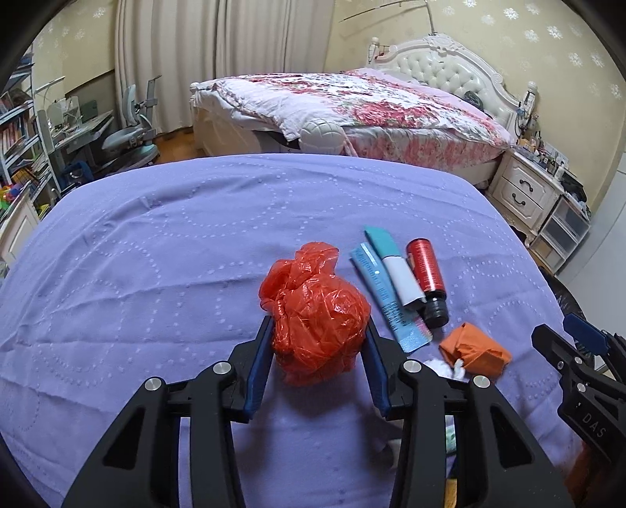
Q1. From the camera's viewpoint, is the point at column 252, row 405 closer in than the purple cloth at column 156, row 254? Write 1 for yes and 0 for no.
A1. 1

Q2. From the camera's viewpoint, is the point at column 388, row 261 closer in than the crumpled red plastic bag at column 317, row 312? Write 1 for yes and 0 for no.
A2. 0

Q3. From the camera's viewpoint, is the point at column 283, row 81 closer in than the point at column 278, row 309? Write 1 for yes and 0 for no.
A3. 0

